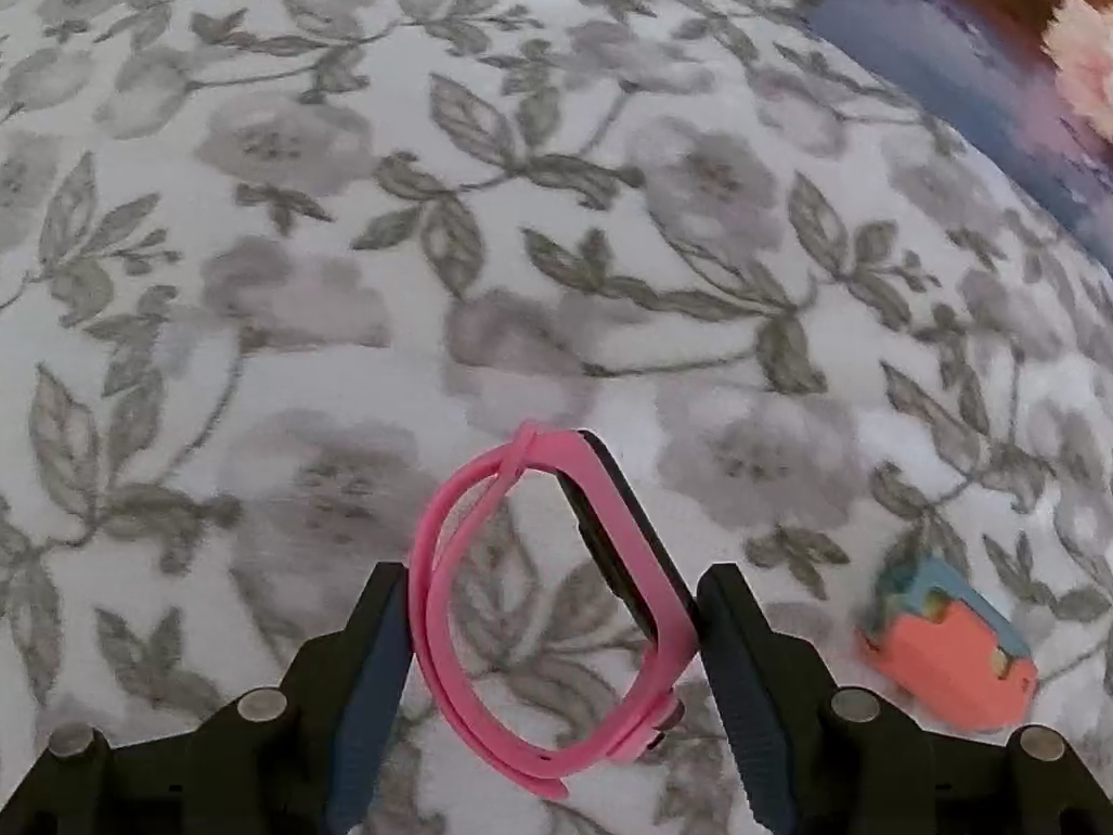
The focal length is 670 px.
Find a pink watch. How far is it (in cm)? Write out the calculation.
Position in the image: (617, 532)
Edges: (424, 678), (660, 545)
Size in pixels = √((660 − 424)² + (678 − 545)²) = 271 px
Physical size ≈ 5.1 cm
Distance = focal length × physical size ÷ size in pixels = 670 × 5.1 ÷ 271 = 12.6 cm
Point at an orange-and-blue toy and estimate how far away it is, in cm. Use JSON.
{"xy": [942, 640], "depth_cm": 17.2}
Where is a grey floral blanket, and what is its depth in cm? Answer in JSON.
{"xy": [334, 155], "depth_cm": 22.8}
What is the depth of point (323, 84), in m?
0.242
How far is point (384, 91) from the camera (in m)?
0.244
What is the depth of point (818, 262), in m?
0.243
